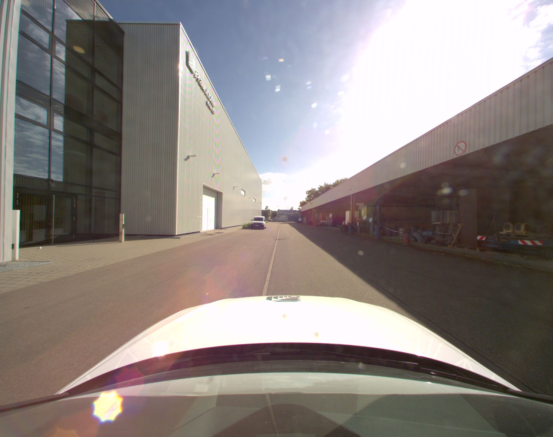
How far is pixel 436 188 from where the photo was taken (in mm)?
21264

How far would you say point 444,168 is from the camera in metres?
15.2

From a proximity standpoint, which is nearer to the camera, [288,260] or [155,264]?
[155,264]

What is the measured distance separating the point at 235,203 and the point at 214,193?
7760 mm

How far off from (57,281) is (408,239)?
15547mm

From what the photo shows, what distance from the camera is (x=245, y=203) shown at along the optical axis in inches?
1577

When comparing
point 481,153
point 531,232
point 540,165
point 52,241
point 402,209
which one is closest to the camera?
point 531,232

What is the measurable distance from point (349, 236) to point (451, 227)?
694cm

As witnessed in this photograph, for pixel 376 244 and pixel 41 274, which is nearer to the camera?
pixel 41 274

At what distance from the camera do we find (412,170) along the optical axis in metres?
11.3

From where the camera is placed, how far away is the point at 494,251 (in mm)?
8242

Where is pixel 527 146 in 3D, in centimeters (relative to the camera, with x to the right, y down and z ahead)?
(1268, -361, 1062)

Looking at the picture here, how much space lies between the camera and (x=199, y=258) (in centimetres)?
752

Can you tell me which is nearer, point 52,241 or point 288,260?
point 288,260

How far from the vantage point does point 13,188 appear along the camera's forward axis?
18.0 ft

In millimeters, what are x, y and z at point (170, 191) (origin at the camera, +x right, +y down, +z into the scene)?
(-7453, -1695, 14019)

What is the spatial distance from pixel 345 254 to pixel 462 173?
14896 mm

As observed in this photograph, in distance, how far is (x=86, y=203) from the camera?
14061mm

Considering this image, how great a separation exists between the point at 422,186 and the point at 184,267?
23567 mm

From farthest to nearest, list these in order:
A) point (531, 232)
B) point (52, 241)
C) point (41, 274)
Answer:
point (52, 241)
point (531, 232)
point (41, 274)

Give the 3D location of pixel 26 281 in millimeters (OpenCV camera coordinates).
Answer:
(-5371, 1337, 4376)

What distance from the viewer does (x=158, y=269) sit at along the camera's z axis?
18.8 feet

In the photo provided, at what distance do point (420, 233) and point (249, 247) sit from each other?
9.78 m
